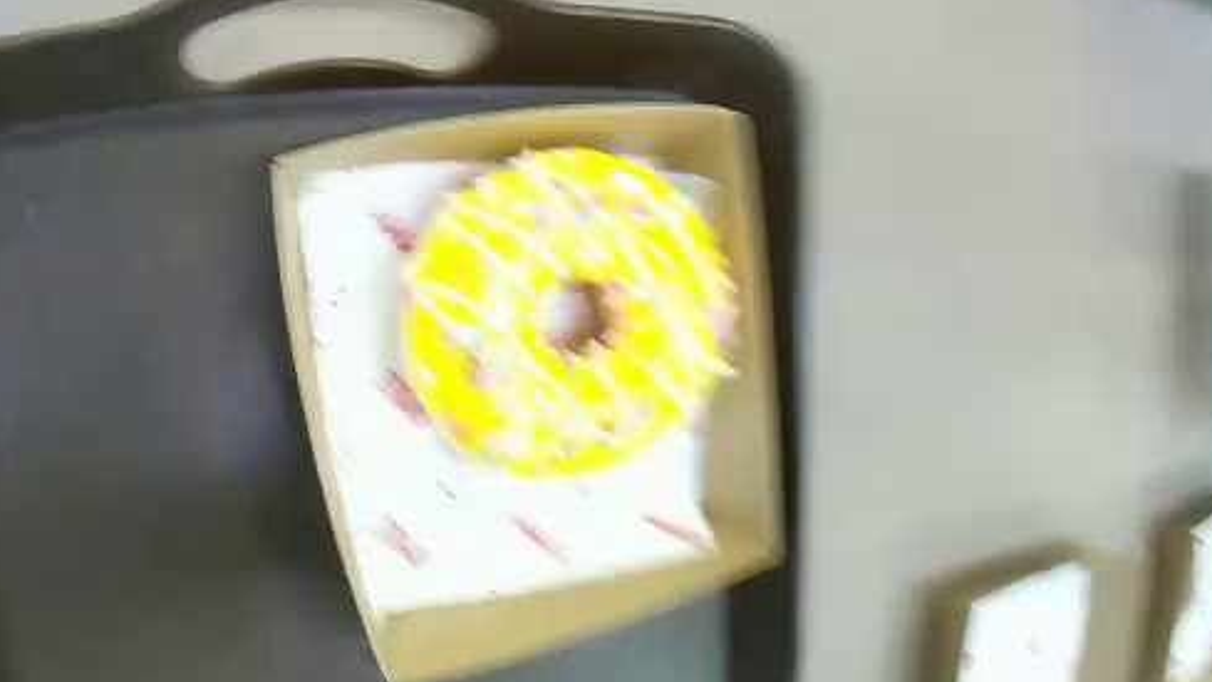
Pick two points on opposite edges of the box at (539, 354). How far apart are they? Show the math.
True size ≈ 15.1 cm
Edge pixels: (500, 115), (587, 637)
Apparent size = √((587 − 500)² + (637 − 115)²) = 529 px
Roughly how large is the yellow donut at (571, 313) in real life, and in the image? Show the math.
True size ≈ 9.0 cm
Edge pixels: (570, 150), (570, 474)
Apparent size = 474 − 150 = 324 px
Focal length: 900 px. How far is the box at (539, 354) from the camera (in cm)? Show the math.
Distance = focal length × true size / apparent size = 900 × 15.1 / 529 = 25.7 cm
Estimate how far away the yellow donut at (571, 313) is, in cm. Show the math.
Distance = focal length × true size / apparent size = 900 × 9.0 / 324 = 25.0 cm
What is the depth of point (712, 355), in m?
0.261
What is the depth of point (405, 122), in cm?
23.8
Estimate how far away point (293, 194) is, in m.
0.205
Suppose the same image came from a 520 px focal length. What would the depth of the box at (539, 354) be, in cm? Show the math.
Distance = focal length × true size / apparent size = 520 × 15.1 / 529 = 14.8 cm
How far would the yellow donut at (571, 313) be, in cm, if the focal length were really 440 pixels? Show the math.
Distance = focal length × true size / apparent size = 440 × 9.0 / 324 = 12.2 cm
